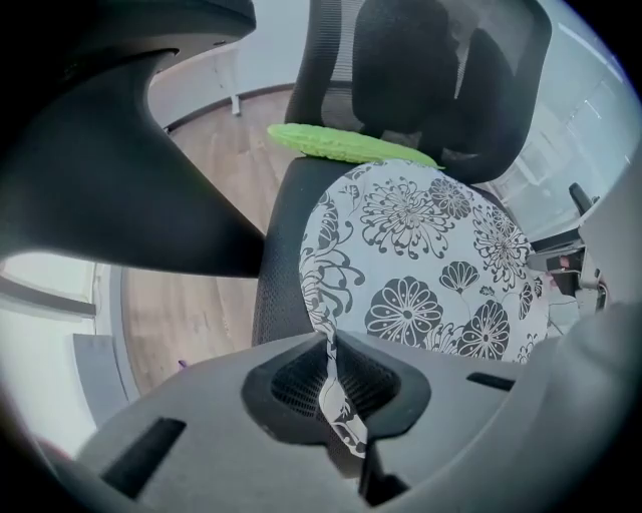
Is the cushion at [421, 262] more distant from the camera than 8 centimetres?
Yes
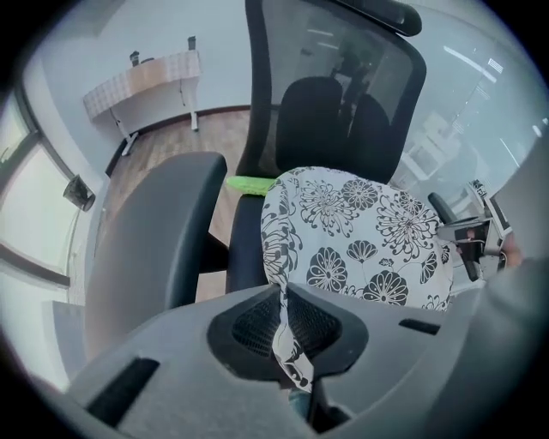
Is the cushion at [359, 237] more distant from the camera than 40 centimetres?
No
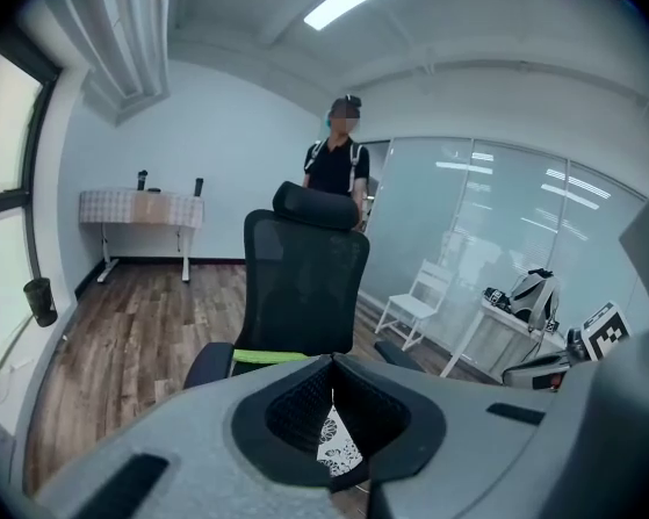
Is the spot at pixel [370, 311] more distant from the camera than 400 centimetres?
No
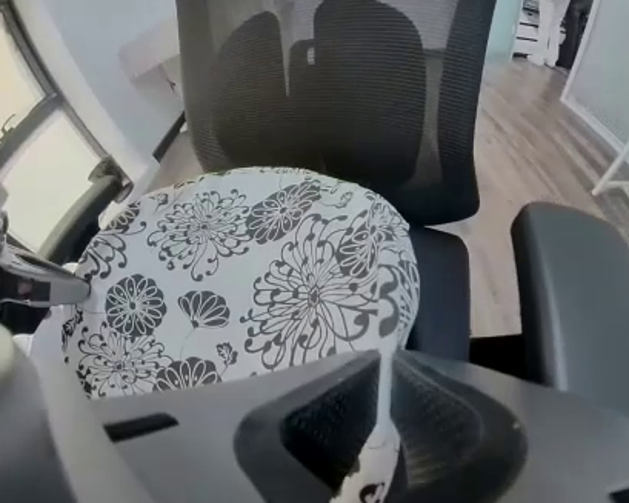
Is the cushion at [251, 274] more distant from the camera than 50 centimetres?
No
